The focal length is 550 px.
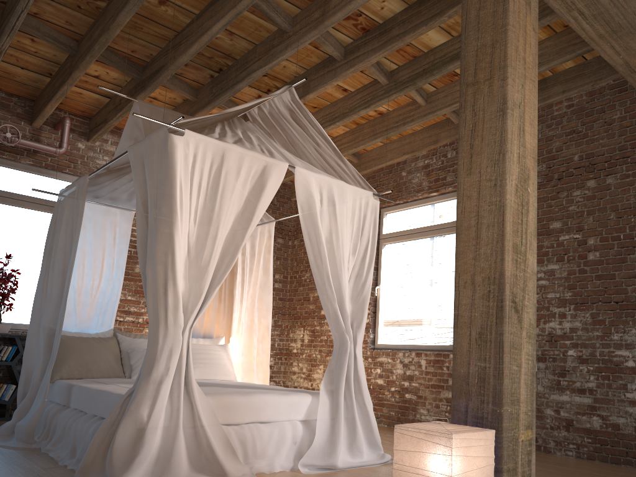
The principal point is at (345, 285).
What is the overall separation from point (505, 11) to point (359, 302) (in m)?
2.24

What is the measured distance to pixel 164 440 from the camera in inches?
121

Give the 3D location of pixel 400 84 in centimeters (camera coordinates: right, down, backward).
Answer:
(51, -190, -516)

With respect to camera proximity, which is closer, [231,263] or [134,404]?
[134,404]

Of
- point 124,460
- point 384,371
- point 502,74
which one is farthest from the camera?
point 384,371

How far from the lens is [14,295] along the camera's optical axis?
228 inches

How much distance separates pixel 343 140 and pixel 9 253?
3890mm

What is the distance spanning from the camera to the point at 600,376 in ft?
15.3

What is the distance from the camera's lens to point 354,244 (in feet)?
14.0

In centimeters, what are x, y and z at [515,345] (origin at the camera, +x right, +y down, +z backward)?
(78, 27, -251)

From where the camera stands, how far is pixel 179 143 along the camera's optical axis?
3263 millimetres

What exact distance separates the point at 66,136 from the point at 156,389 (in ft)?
13.0

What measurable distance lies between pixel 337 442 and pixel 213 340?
2.45 metres

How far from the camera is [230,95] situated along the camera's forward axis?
5.25 meters

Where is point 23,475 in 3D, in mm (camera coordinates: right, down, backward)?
(-1882, 1111, -3210)

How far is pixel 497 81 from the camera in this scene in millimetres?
2659

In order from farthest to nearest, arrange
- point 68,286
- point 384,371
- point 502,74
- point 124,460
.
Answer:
point 384,371
point 68,286
point 124,460
point 502,74

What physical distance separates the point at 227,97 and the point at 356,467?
3.62 m

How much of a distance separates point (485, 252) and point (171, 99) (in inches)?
179

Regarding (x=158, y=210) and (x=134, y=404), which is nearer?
(x=134, y=404)

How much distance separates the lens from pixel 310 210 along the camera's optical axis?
3.93 metres

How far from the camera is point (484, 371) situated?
8.23 ft

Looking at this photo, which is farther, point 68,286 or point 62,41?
point 62,41
